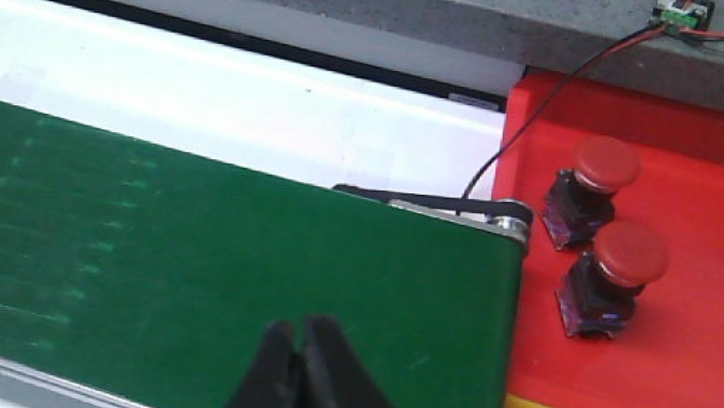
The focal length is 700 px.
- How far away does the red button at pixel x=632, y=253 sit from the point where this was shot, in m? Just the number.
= 0.369
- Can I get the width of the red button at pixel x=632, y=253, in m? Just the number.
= 0.036
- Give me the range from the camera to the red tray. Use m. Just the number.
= 0.404
